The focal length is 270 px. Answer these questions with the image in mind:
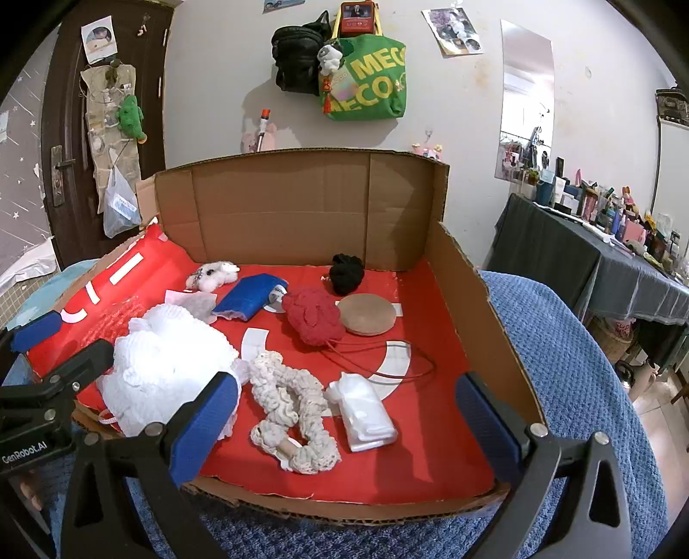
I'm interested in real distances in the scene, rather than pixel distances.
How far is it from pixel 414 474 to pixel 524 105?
138.2 cm

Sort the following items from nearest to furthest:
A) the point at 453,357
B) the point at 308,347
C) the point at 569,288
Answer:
the point at 453,357 → the point at 308,347 → the point at 569,288

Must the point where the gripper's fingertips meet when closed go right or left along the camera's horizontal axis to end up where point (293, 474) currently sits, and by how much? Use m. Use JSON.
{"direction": "left", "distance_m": 0.029}

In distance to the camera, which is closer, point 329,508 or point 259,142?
point 329,508

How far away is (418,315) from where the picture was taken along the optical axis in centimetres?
23.3

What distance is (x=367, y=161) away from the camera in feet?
0.794

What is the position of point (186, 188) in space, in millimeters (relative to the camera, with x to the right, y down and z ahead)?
(-196, -136, 262)

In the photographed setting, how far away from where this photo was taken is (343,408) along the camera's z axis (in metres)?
0.141

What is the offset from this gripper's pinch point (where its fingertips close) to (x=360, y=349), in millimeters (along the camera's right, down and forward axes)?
(11, 4, 75)

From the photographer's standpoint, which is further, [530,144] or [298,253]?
[530,144]

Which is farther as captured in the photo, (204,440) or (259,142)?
(259,142)

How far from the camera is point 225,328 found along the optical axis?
0.214 meters

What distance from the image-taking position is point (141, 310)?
15.8cm

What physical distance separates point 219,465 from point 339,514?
0.078m

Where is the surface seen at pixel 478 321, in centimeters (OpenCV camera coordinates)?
(8.1, 1.4, 14.6)

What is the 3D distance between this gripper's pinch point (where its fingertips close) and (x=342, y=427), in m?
0.044

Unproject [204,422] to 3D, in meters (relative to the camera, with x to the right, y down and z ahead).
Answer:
(-0.048, 0.043, 0.074)

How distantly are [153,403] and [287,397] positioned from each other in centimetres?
7.2

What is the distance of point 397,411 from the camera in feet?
0.515

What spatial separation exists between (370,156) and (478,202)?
3.447 ft

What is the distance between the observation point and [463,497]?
9.9 cm

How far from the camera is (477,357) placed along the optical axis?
5.59 inches

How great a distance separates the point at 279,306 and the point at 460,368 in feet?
0.556

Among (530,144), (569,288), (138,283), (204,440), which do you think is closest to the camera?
(204,440)

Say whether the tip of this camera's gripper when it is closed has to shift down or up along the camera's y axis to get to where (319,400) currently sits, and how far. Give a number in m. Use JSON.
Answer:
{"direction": "down", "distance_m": 0.023}

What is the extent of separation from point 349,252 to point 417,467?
23.3 centimetres

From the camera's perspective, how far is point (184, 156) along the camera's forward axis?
3.588 ft
